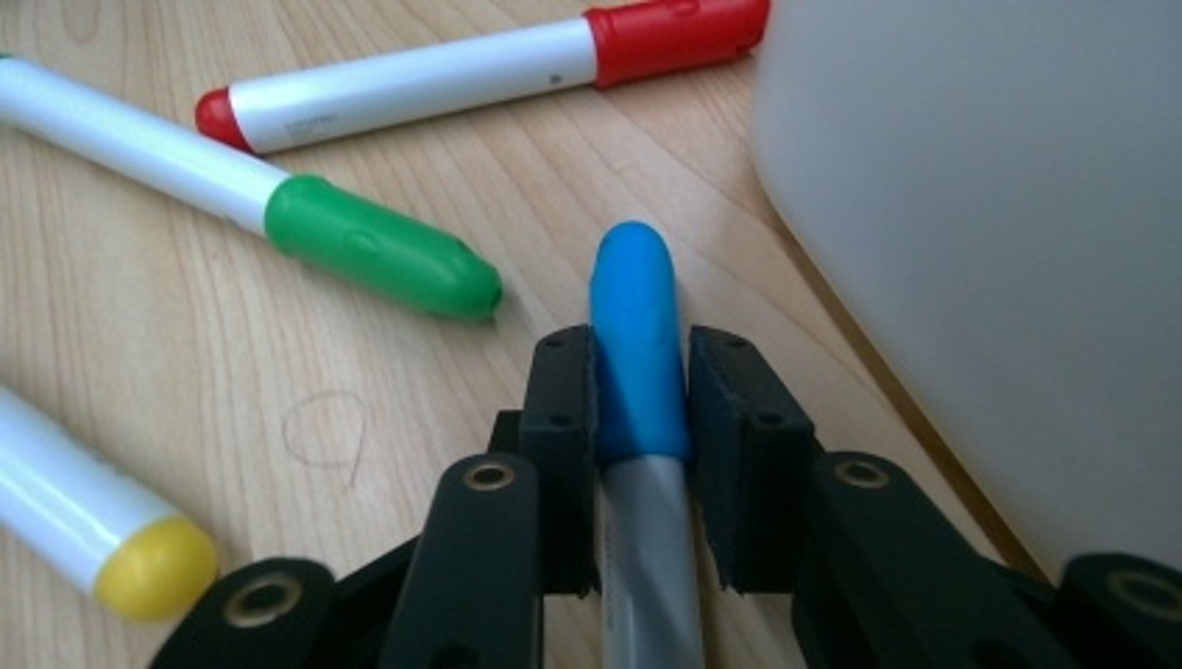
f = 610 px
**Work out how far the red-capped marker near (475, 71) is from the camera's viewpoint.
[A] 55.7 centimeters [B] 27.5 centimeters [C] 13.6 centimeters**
[C] 13.6 centimeters

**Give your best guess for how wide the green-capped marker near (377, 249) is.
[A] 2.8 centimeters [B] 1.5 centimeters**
[B] 1.5 centimeters

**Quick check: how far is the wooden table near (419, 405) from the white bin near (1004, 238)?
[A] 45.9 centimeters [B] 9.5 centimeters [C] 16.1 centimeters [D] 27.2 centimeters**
[B] 9.5 centimeters

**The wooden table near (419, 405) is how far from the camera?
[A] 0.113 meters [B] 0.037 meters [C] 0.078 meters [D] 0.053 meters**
[A] 0.113 meters

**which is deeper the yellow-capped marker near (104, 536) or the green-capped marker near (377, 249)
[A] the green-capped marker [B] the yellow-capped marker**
[A] the green-capped marker

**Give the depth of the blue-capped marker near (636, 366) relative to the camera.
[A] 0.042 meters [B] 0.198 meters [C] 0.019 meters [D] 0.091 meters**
[D] 0.091 meters

